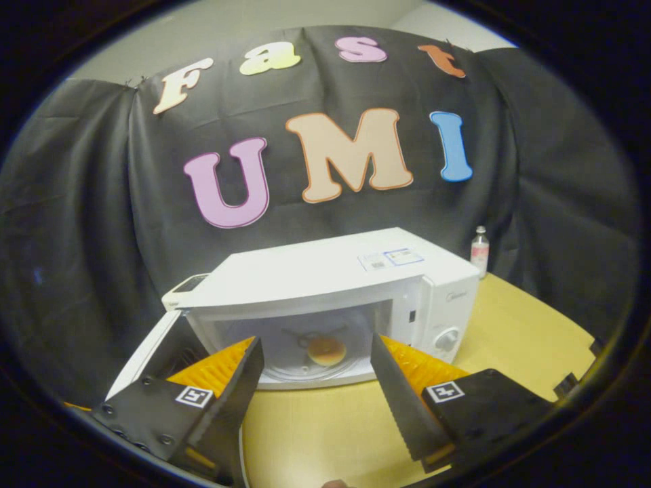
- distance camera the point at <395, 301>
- 274 mm
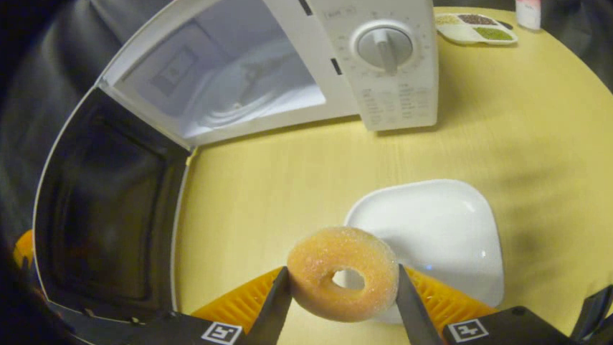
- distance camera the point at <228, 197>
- 329 mm
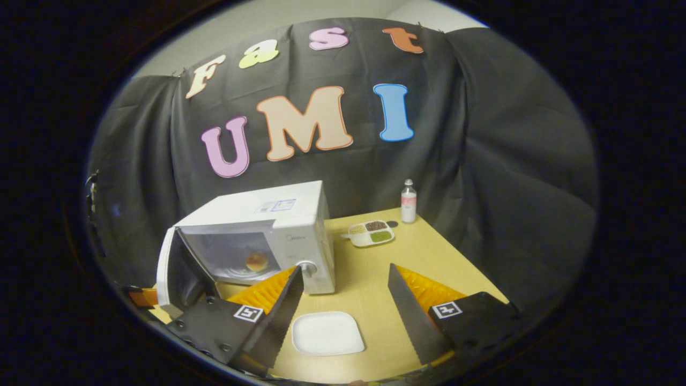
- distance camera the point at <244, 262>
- 463 mm
